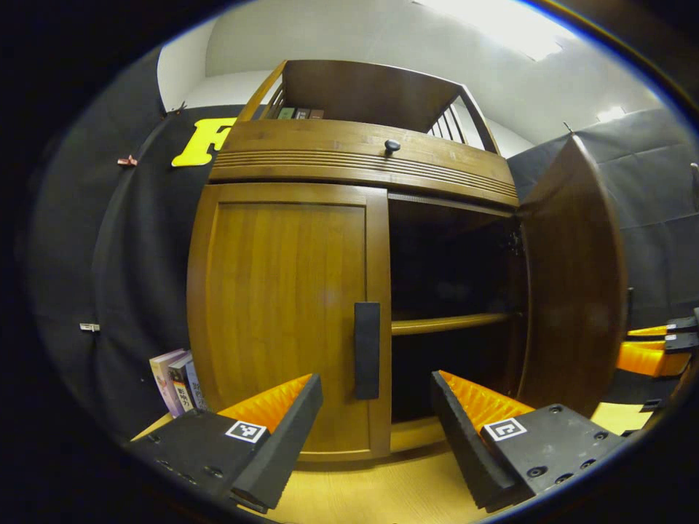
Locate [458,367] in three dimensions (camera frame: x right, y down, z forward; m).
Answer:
(0.303, 0.342, 0.547)

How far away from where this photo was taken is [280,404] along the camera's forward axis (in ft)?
0.342

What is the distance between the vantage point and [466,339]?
535mm

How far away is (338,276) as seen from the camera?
30.6 cm

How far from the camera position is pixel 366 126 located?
0.357 m

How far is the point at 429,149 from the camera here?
364 millimetres

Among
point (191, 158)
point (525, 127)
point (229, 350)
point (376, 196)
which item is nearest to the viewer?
point (229, 350)

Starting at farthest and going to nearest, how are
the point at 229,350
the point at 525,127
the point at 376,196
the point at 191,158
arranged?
the point at 525,127 → the point at 191,158 → the point at 376,196 → the point at 229,350

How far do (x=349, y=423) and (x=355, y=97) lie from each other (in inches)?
38.63

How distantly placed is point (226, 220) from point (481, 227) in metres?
0.519

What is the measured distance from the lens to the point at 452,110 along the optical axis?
0.587m

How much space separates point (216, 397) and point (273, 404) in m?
0.250

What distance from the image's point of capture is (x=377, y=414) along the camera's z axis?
0.277m

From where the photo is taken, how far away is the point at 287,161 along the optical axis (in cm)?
31.9

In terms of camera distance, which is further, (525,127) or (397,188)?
(525,127)

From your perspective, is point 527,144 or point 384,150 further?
point 527,144

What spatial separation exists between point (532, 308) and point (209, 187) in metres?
0.587

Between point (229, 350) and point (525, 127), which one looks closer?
point (229, 350)

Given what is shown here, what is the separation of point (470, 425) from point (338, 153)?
39.2cm

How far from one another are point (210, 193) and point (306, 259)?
19.0cm

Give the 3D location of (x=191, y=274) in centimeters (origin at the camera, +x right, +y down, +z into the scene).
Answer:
(-21.6, 1.8, 26.6)

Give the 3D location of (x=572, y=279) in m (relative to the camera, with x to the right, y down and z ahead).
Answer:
(0.337, 0.029, 0.231)

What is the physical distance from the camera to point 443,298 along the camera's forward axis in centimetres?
67.0
